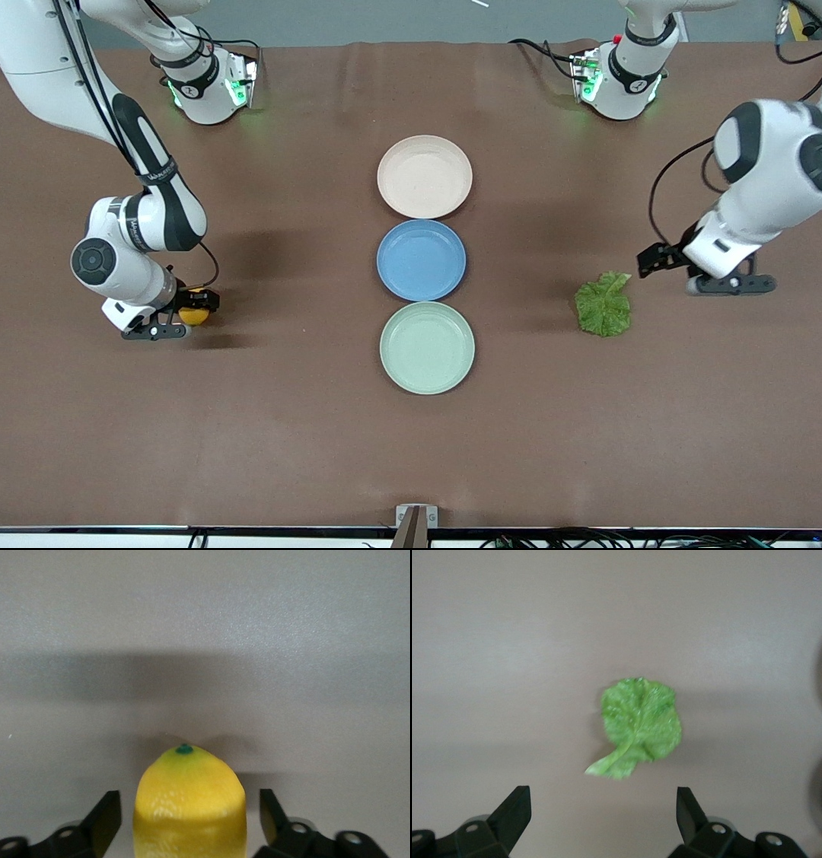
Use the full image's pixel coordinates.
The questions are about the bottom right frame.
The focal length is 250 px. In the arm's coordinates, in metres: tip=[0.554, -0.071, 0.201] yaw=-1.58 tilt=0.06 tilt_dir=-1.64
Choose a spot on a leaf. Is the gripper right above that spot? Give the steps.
Leaf: pixel (639, 726)
Going straight down, the gripper lands at: (603, 736)
Error right in the picture ≈ 0.051 m
Error up in the picture ≈ 0.015 m
Picture right, in the arm's axes = (cos(yaw), sin(yaw)) = (cos(-1.58), sin(-1.58)) = (-0.009, -1.000)
Picture up, in the arm's axes = (-sin(yaw), cos(yaw)) = (1.000, -0.009)
Move = error right × picture right + error up × picture up = 0.051 × (-0.009, -1.000) + 0.015 × (1.000, -0.009) = (0.015, -0.051) m
Target = tip + move = (0.554, -0.071) + (0.015, -0.051) = (0.569, -0.122) m
Length of the move = √(0.015² + (-0.051)²) = 0.053 m
Lined up (within 0.02 m)? 0.053 ≥ 0.02, so no
